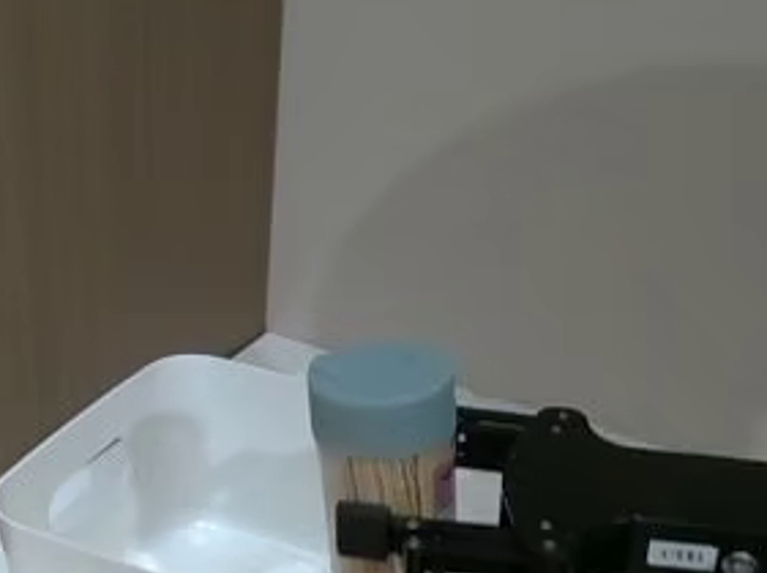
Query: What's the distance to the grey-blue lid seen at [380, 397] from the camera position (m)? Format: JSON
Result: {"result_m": 0.347}
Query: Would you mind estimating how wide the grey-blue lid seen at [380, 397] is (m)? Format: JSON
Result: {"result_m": 0.047}
